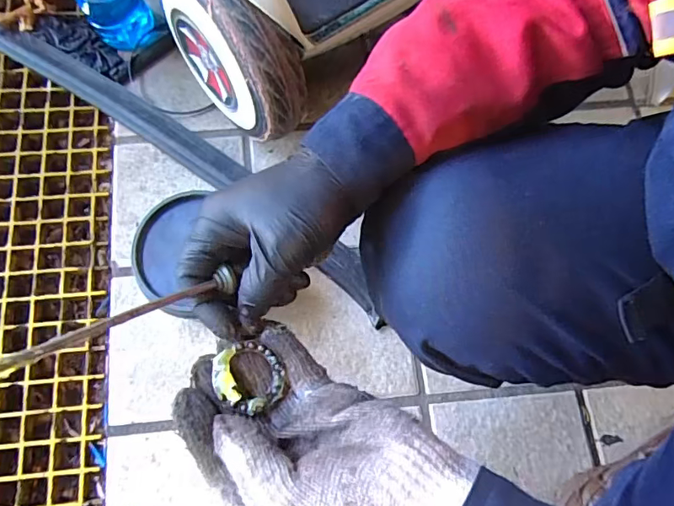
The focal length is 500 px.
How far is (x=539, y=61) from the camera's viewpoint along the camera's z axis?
1.056 ft

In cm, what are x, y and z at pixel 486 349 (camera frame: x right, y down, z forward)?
(9.2, 6.0, 31.6)

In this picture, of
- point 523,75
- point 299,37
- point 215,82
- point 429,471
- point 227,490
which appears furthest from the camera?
point 215,82

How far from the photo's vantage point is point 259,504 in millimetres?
248

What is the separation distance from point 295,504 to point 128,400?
1.577ft

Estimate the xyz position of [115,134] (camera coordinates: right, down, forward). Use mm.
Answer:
(-352, -188, 767)

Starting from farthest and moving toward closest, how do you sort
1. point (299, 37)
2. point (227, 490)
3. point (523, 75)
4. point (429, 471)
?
point (299, 37) → point (523, 75) → point (227, 490) → point (429, 471)

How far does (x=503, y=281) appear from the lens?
0.956ft

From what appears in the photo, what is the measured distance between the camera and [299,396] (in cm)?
31.7

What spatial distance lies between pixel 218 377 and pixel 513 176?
0.218 m

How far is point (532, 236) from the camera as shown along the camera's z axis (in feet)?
0.963

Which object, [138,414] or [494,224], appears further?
[138,414]

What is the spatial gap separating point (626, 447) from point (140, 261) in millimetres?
661

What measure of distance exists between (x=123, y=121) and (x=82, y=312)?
11.98 inches

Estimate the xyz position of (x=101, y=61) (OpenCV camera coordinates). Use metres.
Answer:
(-0.388, -0.316, 0.794)

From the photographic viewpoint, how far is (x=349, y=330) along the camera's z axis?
0.692 m

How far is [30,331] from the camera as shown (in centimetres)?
66.2

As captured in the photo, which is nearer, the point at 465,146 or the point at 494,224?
the point at 494,224

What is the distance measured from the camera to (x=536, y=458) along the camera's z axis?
2.168 ft

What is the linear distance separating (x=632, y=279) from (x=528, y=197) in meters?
0.080

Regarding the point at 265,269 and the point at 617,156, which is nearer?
the point at 265,269

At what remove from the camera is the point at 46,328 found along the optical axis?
0.675 meters

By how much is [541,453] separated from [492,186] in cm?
49.7
